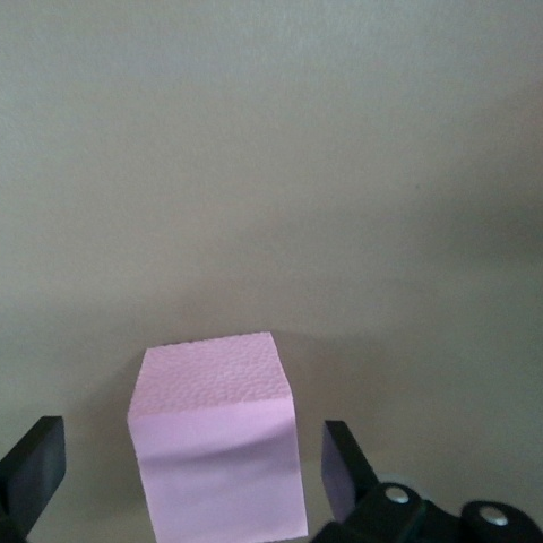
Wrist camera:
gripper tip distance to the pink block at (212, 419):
1.7 cm
